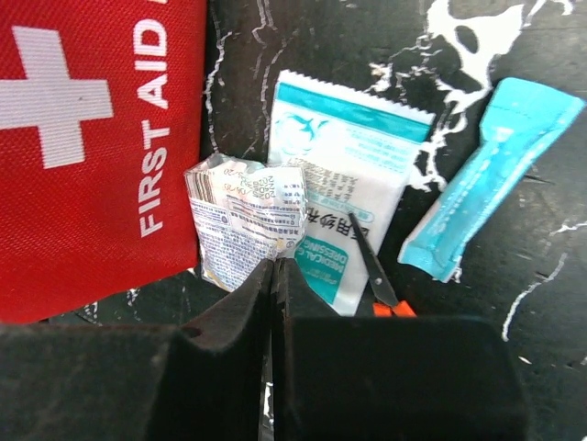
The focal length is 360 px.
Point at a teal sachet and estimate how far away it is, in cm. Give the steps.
Pixel: (491, 175)
Edges: (413, 266), (547, 86)
Size in the image = sqrt((547 - 413)^2 + (266 - 86)^2) = 224 px
Actual size ≈ 7.5 cm
Distance = focal length * actual size / size in the image = 360 * 7.5 / 224 = 12.1 cm
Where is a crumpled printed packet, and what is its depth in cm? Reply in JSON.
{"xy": [243, 220], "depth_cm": 15.9}
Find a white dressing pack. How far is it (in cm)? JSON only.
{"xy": [353, 175], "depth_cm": 14.5}
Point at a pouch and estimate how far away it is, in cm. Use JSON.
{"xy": [92, 138], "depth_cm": 11.3}
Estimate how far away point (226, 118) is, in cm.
16.0
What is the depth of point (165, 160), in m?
0.146
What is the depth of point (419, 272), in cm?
15.0
